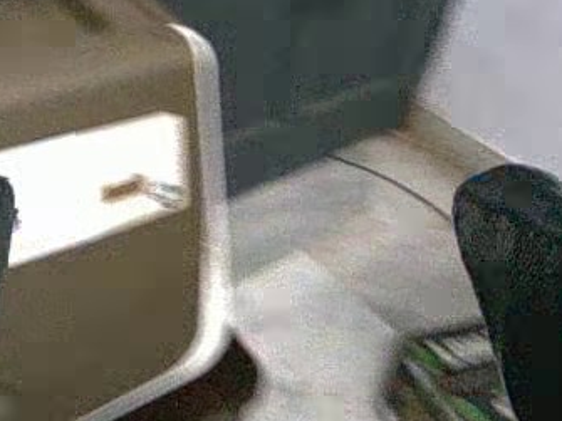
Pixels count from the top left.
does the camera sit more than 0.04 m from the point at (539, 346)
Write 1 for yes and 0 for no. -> 1
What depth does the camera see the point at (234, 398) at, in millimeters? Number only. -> 521
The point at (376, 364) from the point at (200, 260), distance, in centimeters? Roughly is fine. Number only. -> 79
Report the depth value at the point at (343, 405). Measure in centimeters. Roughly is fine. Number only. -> 104
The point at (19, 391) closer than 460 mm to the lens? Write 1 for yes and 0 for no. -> 1
